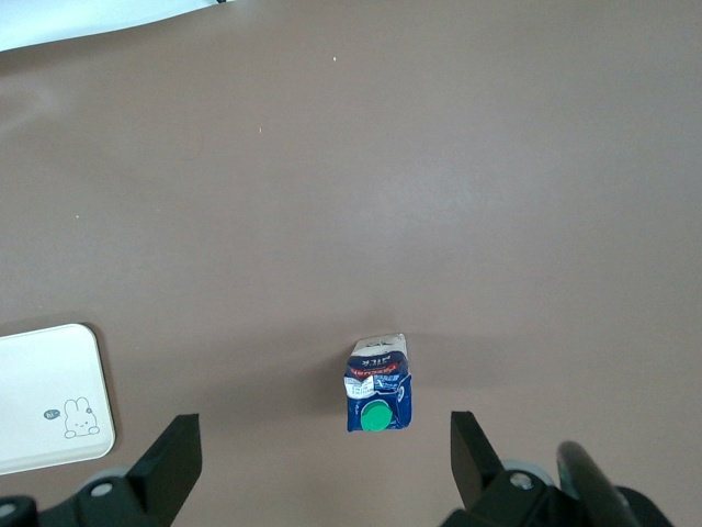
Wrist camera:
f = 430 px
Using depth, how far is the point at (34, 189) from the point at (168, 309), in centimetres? 28.8 cm.
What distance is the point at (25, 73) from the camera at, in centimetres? 66.1 cm.
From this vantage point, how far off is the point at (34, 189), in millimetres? 669 mm.
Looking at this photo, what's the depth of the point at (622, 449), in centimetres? 63.3 cm.
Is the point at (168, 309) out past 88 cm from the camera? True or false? False.
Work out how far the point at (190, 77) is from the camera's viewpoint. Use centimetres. 64.6 cm.
